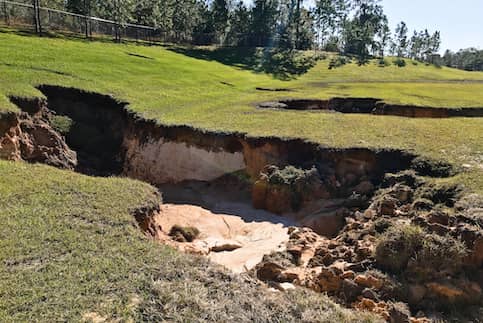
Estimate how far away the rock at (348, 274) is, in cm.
787.9
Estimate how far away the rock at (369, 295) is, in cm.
743.0
